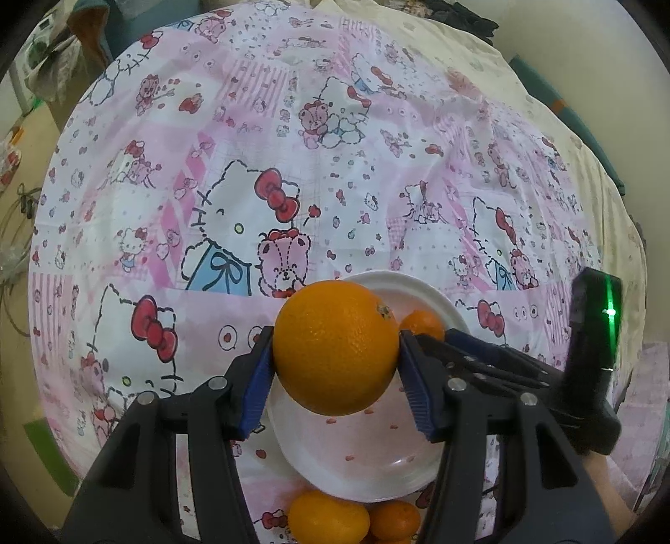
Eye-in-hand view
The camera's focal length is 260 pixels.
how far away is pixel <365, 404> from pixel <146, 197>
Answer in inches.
8.8 inches

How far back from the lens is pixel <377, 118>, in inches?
12.3 inches

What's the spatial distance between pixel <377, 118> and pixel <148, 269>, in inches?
12.9 inches

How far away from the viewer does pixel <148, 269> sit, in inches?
6.1 inches

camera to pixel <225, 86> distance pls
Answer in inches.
9.3 inches

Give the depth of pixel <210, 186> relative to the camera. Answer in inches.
8.2 inches

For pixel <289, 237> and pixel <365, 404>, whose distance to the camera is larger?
pixel <289, 237>

